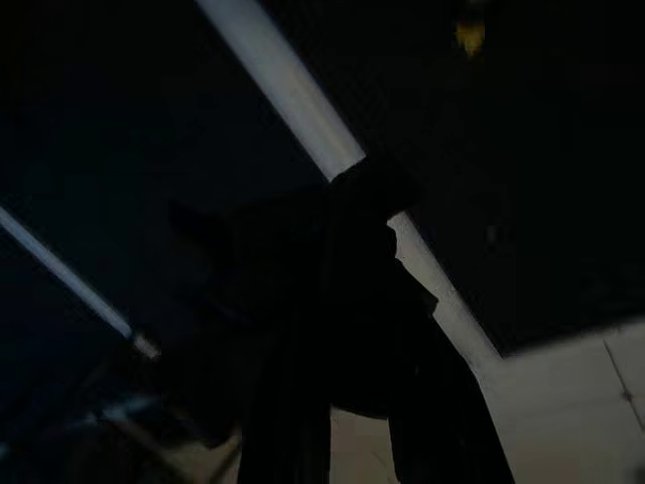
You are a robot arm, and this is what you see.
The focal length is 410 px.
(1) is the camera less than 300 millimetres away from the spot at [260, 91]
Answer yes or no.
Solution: no
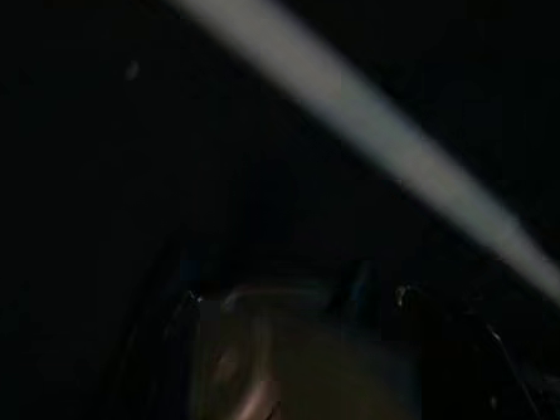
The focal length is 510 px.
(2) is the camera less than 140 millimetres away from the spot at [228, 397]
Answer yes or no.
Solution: no
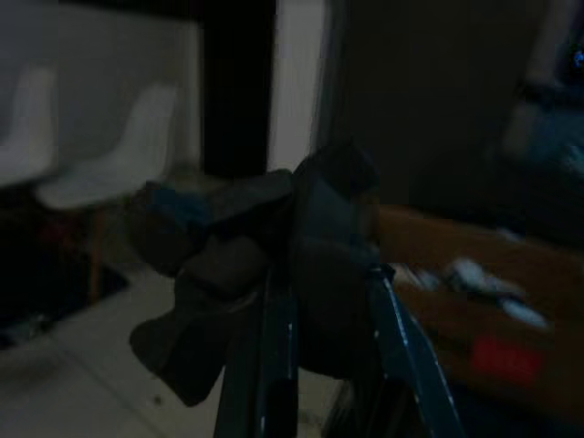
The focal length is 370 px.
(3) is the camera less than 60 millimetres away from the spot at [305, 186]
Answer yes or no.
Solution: no
